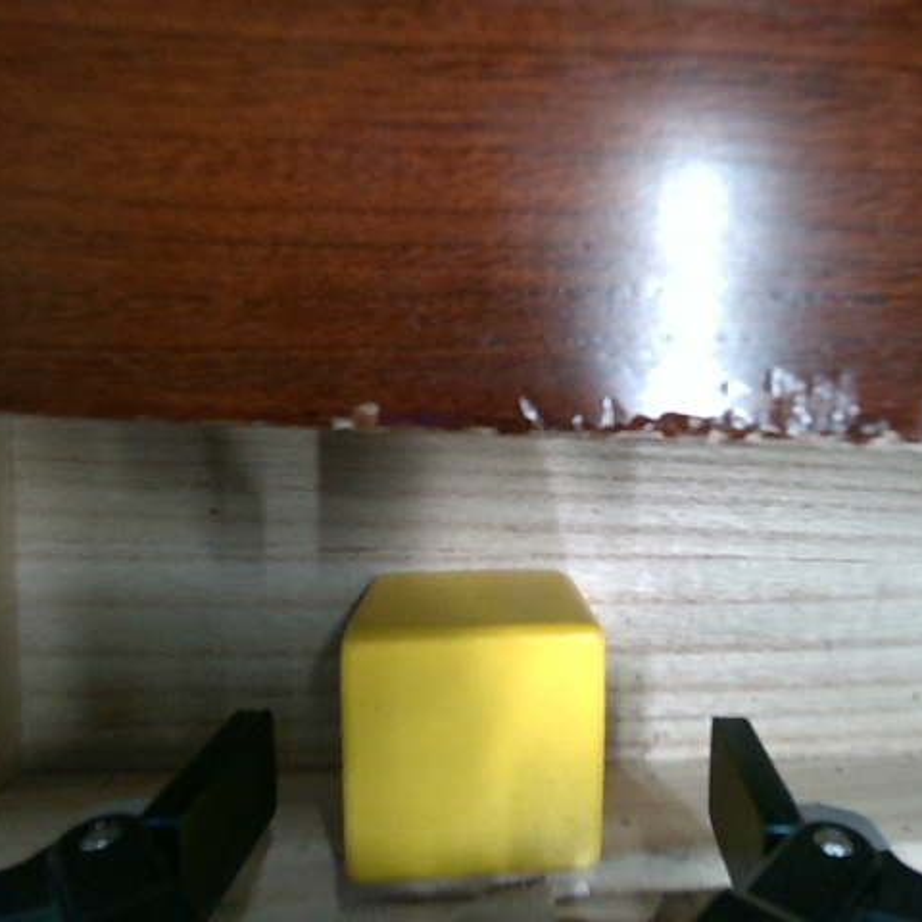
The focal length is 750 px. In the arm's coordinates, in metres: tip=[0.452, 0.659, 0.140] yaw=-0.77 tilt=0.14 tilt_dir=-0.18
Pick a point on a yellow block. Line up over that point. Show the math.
Yellow block: at (473, 721)
Going straight down, the gripper lands at: (499, 734)
Error right in the picture ~ -0.005 m
Error up in the picture ~ 0.013 m
Picture right, in the arm's axes = (cos(yaw), sin(yaw)) = (cos(-0.77), sin(-0.77)) = (0.718, -0.696)
Picture up, in the arm's axes = (-sin(yaw), cos(yaw)) = (0.696, 0.718)
Move = error right * picture right + error up * picture up = -0.005 * (0.718, -0.696) + 0.013 * (0.696, 0.718) = (0.005, 0.013) m
New position = tip + move = (0.452, 0.659) + (0.005, 0.013) = (0.457, 0.672) m
Length of the move = sqrt(0.005**2 + 0.013**2) = 0.014 m
Lined up to begin with (within 0.02 m)? 0.014 < 0.02, so yes
